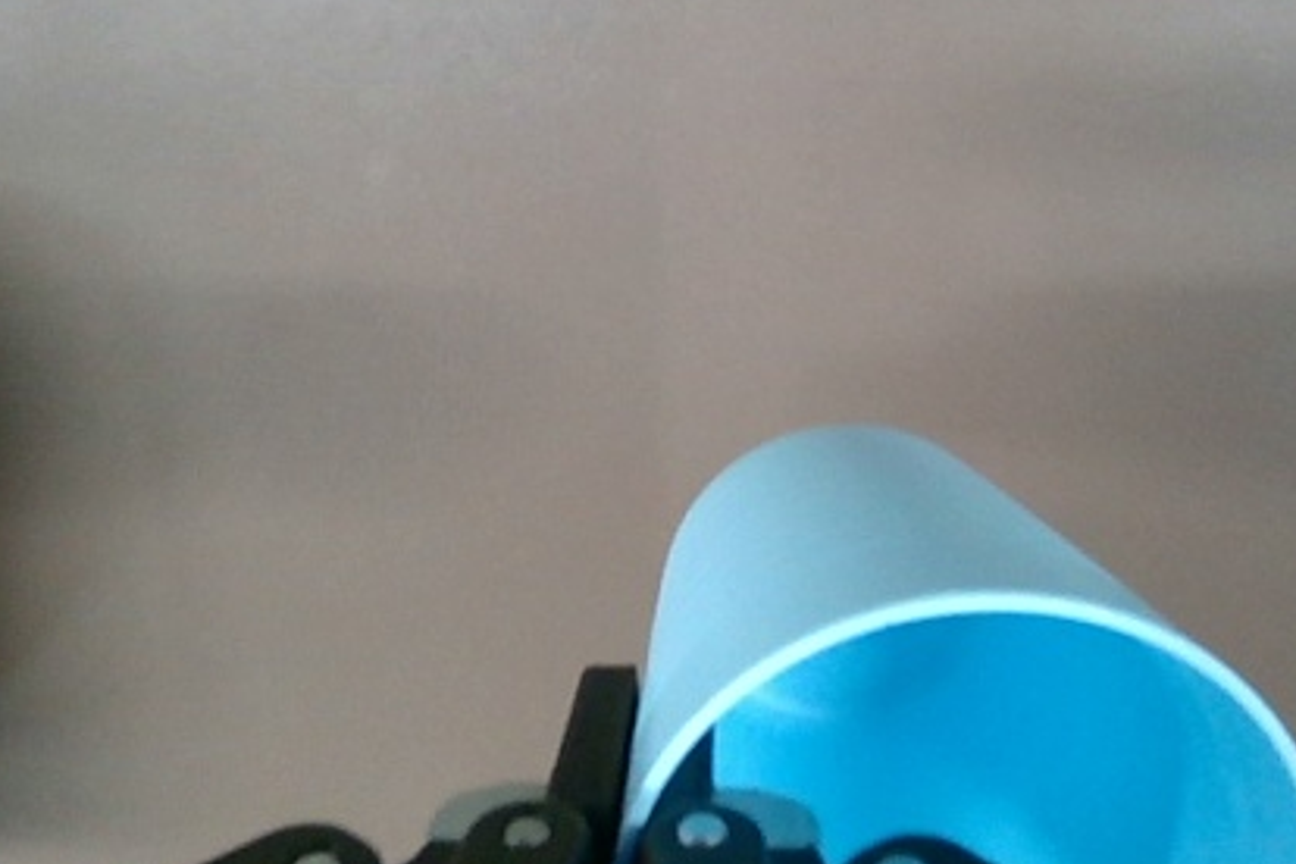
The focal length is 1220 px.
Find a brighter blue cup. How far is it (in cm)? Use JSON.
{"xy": [903, 655], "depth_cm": 21.3}
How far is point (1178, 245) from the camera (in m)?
0.403
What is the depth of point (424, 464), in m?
0.439
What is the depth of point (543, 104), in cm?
40.2
